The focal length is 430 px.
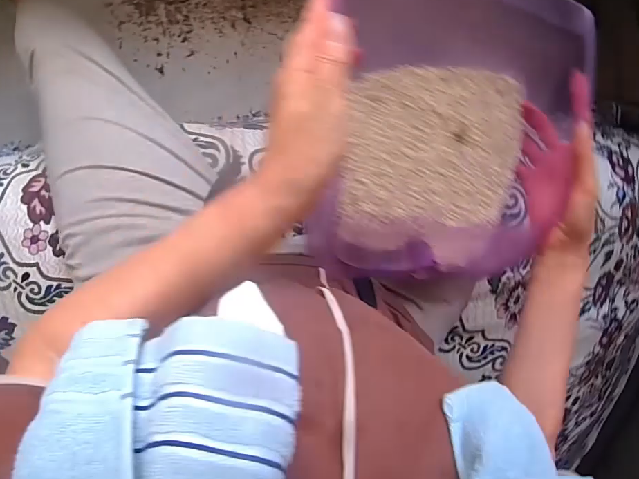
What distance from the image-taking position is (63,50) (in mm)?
379

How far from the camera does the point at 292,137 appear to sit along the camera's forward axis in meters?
0.235

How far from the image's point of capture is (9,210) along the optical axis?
0.414 meters

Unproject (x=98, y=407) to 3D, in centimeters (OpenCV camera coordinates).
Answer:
(-9.7, 8.1, 16.7)

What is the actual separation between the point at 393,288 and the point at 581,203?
0.669 ft

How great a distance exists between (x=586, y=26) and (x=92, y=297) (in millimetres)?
454

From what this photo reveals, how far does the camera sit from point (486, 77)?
1.064 ft

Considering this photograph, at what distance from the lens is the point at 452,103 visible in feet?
1.068

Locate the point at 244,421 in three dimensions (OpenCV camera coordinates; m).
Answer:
(-0.027, 0.073, 0.157)

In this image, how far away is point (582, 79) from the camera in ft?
0.999

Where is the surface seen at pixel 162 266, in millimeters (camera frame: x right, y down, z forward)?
(-96, 18, 250)

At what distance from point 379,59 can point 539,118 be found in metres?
0.172

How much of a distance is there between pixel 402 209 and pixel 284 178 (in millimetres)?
149

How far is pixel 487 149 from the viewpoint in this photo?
34.6cm

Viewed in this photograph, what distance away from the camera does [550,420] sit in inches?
13.18

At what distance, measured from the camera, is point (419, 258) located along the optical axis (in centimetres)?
36.0
